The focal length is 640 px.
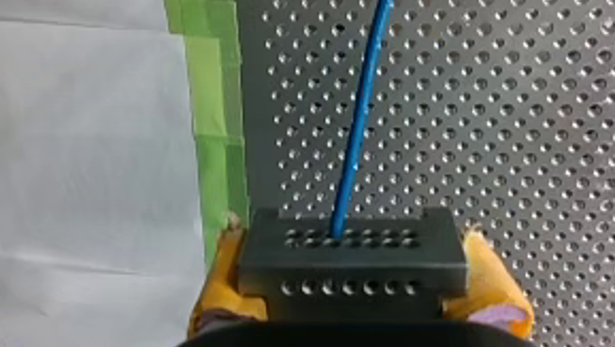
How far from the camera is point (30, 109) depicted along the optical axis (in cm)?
53.8

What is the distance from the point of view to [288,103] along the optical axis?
48.6cm

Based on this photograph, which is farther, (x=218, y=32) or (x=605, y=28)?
(x=218, y=32)

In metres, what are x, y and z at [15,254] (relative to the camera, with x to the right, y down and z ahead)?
(-0.284, 0.079, 0.646)

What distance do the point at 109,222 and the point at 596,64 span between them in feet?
1.392

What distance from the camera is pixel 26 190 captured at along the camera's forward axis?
1.948ft

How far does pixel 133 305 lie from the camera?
0.631 meters

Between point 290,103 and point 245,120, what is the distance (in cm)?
3.9

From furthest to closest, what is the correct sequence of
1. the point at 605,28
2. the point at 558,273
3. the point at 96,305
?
the point at 96,305, the point at 558,273, the point at 605,28

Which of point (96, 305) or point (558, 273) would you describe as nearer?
point (558, 273)

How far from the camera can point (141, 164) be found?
0.543 meters

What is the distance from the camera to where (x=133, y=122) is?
522 millimetres

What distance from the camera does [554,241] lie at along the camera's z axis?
1.667 ft

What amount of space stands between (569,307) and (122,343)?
432 millimetres

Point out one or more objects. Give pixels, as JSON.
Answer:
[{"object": "dark perforated block connector", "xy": [352, 262]}]

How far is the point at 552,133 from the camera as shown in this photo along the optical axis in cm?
46.0

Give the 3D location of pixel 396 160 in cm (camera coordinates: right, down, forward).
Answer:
(7.0, -1.0, 49.5)

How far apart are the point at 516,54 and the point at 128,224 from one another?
1.181 ft
